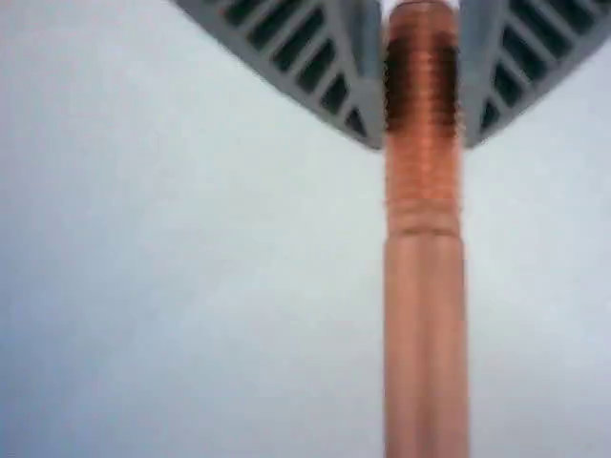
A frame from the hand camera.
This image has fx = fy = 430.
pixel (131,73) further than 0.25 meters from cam no
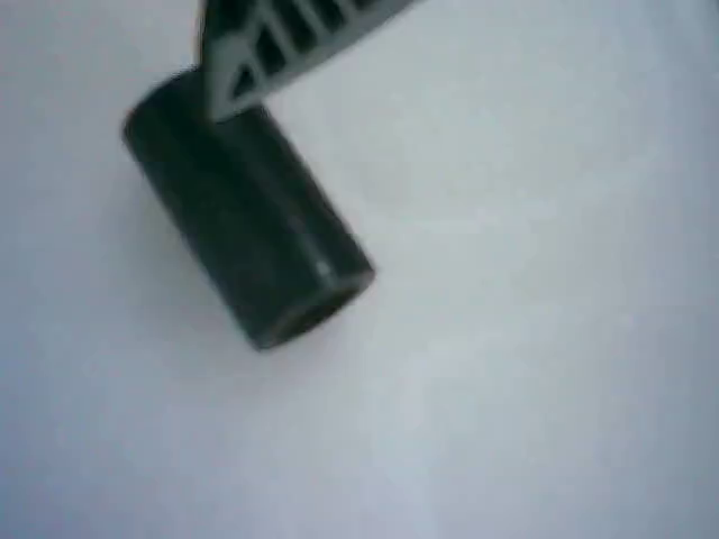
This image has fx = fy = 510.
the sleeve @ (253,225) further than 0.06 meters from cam yes
